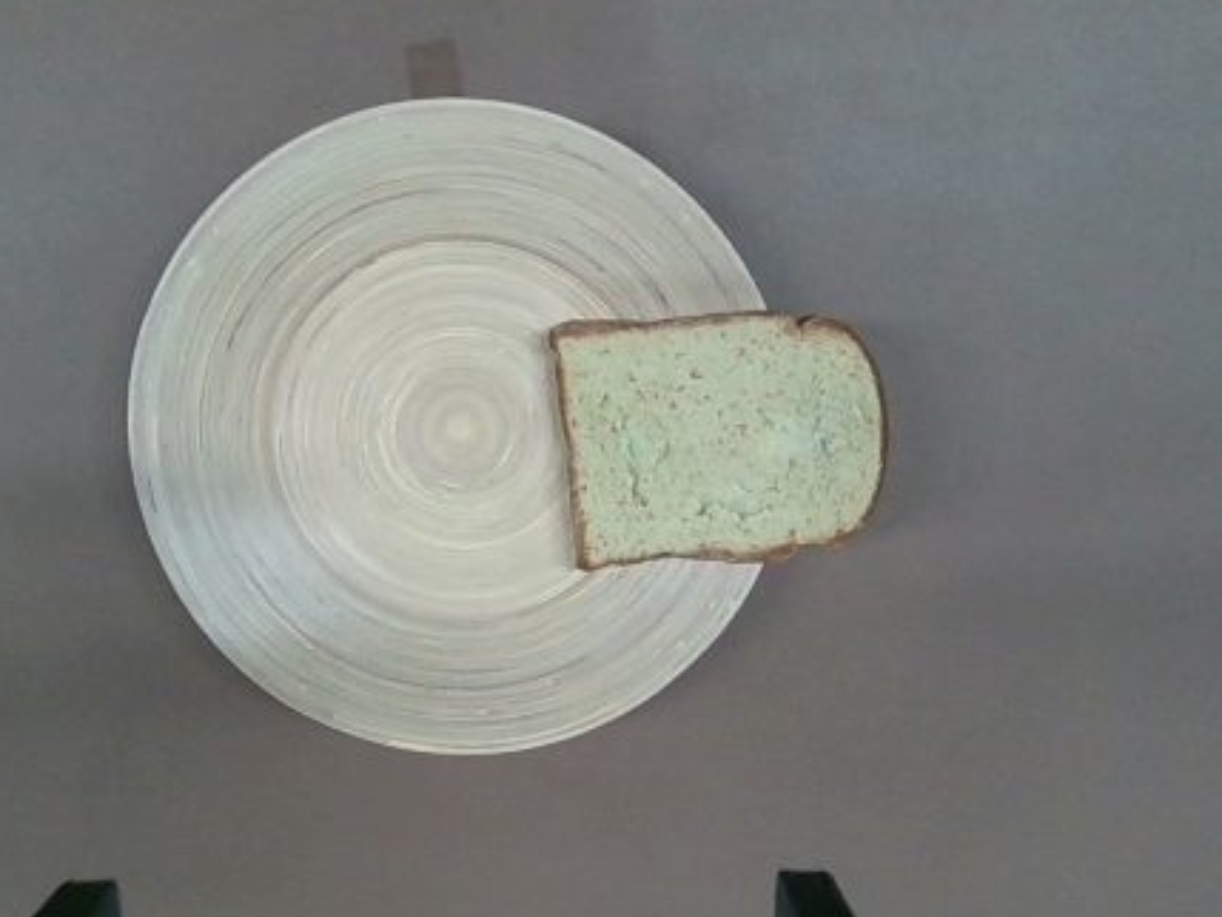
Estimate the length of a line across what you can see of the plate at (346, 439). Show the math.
True span ~ 30.4 cm
Edge pixels: (437, 753), (450, 101)
Span in the image = sqrt((450 - 437)**2 + (753 - 101)**2) = 652 px
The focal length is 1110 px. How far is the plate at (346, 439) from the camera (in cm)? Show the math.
Depth = focal length * true span / span in the image = 1110 * 30.4 / 652 = 51.8 cm
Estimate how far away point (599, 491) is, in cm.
51.0
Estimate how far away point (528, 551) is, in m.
0.541
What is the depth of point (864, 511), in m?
0.475
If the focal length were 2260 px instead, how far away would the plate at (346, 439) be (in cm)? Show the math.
Depth = focal length * true span / span in the image = 2260 * 30.4 / 652 = 105.4 cm
